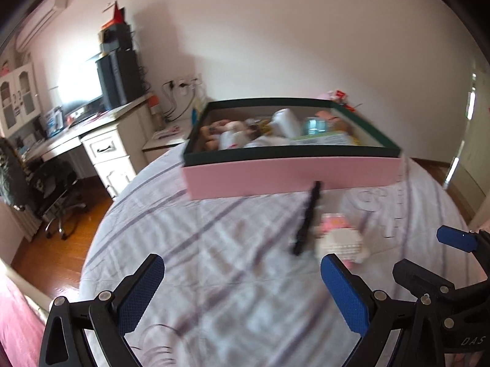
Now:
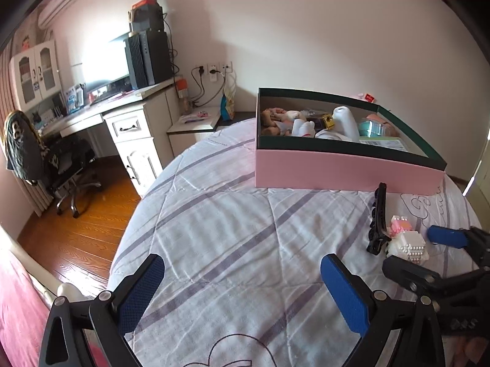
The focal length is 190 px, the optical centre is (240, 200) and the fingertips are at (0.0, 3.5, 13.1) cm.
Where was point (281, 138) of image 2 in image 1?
[206, 154]
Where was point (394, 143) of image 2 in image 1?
[333, 138]
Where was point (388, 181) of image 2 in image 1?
[327, 178]
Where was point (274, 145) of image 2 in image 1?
[200, 160]
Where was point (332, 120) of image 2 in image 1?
[269, 124]
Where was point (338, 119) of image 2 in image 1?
[277, 122]
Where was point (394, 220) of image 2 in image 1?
[325, 218]
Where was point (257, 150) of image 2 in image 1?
[184, 167]
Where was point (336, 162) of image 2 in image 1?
[264, 168]
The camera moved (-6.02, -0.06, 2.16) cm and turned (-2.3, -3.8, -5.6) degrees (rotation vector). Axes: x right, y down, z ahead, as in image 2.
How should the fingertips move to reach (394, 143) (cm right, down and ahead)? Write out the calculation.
Match in image 1: (333, 138)
Lens distortion: too large to triangulate
Depth ≈ 18.2 cm
Right of the camera ≈ 20.5 cm
Down from the camera ≈ -7.7 cm
Offset = (right, down, depth) - fingertips = (20.5, -7.7, 18.2) - (0.0, 3.5, 13.1) = (20.5, -11.2, 5.1) cm
Would closing now pinch that exact spot? no
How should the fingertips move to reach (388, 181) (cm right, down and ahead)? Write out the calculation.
Match in image 1: (327, 178)
Lens distortion: too large to triangulate
Depth ≈ 17.4 cm
Right of the camera ≈ 17.6 cm
Down from the camera ≈ -2.3 cm
Offset = (right, down, depth) - fingertips = (17.6, -2.3, 17.4) - (0.0, 3.5, 13.1) = (17.6, -5.8, 4.3) cm
Would closing now pinch that exact spot? no
